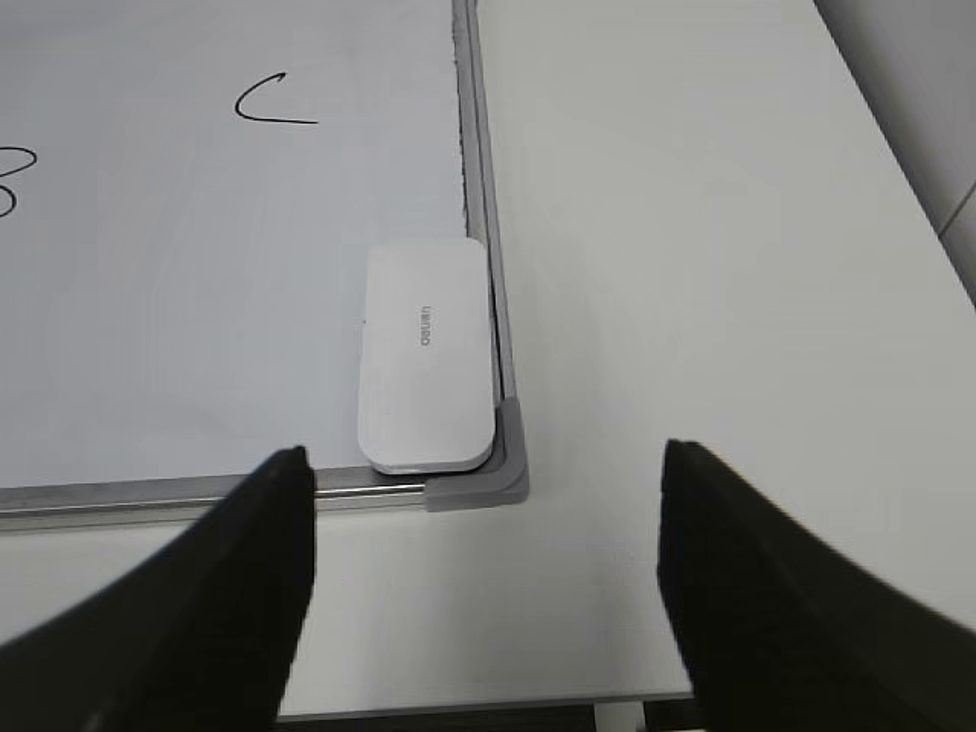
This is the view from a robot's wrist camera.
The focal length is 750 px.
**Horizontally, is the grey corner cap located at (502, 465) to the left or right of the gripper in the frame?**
right

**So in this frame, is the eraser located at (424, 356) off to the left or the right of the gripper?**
left

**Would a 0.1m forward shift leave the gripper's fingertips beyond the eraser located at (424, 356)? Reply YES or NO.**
NO

